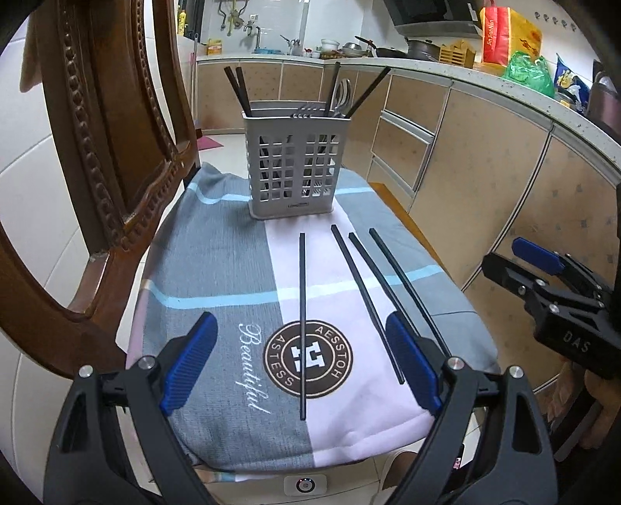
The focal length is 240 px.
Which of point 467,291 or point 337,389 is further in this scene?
point 467,291

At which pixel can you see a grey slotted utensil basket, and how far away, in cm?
[296, 163], 31.6 cm

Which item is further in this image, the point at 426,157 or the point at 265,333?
the point at 426,157

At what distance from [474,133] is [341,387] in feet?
2.444

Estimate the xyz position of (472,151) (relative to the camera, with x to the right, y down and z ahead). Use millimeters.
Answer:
(517, -297, 530)

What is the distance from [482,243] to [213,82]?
227.2cm

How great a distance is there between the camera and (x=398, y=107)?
0.848 meters

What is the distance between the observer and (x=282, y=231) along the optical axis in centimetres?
34.3

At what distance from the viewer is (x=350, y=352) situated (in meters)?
0.211

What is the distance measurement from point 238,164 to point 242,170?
0.350ft

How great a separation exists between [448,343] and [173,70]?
1.750 feet

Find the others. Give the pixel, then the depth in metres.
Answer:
(366, 306), 0.253 metres

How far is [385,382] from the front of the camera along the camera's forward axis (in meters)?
0.186

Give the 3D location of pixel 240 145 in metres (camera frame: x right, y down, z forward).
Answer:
(-0.500, -0.879, 1.819)

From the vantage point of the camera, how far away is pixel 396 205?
0.442 metres

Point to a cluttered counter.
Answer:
(427, 58)

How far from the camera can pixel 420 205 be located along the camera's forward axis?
0.818m

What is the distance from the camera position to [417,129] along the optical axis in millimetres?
749

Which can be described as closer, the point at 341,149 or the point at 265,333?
the point at 265,333

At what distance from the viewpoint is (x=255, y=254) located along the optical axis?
0.306 meters
